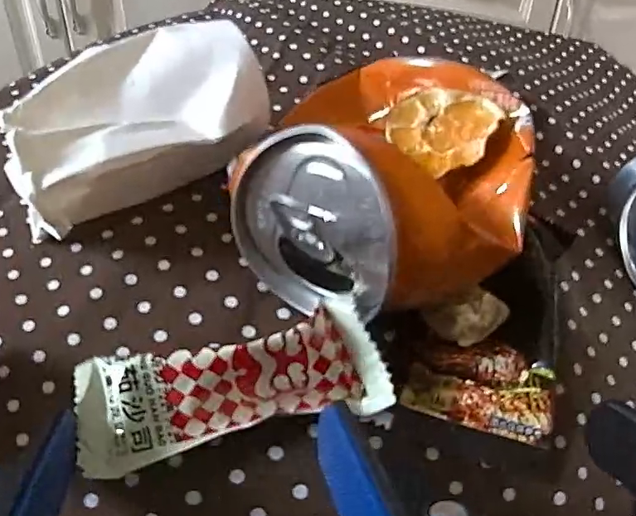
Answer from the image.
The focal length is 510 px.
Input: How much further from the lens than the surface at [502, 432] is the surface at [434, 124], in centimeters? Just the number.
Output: 2.8
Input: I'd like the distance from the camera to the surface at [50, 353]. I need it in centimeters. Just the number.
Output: 13.1
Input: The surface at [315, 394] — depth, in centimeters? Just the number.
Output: 12.7
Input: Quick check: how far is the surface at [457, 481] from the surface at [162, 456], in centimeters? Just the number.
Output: 7.7
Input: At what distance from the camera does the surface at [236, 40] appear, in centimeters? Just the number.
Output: 16.4
